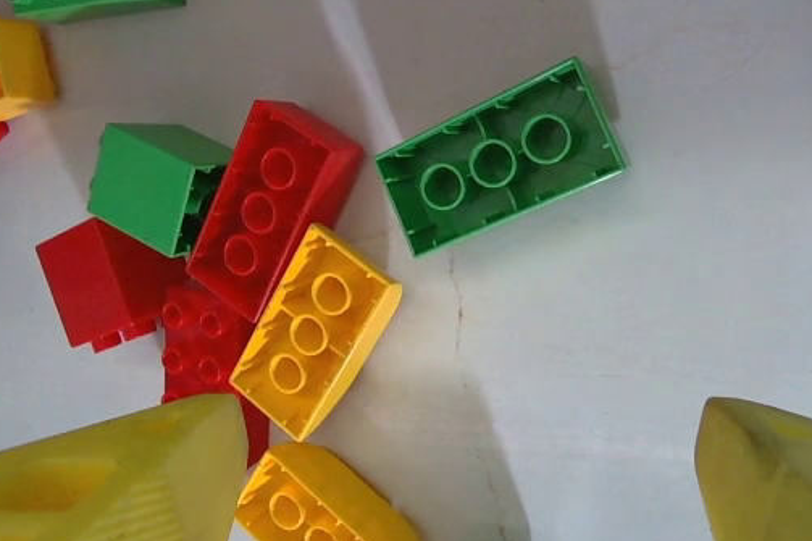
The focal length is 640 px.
1. To separate the green lego at x=160, y=171 from the green brick at x=536, y=144 by inserting the gripper between them, on which side of the green lego at x=160, y=171 does it enter in the image, left or right?
right
2. After a horizontal flip of the image, would the green lego at x=160, y=171 sit on the right side of the green brick at x=536, y=144?
yes
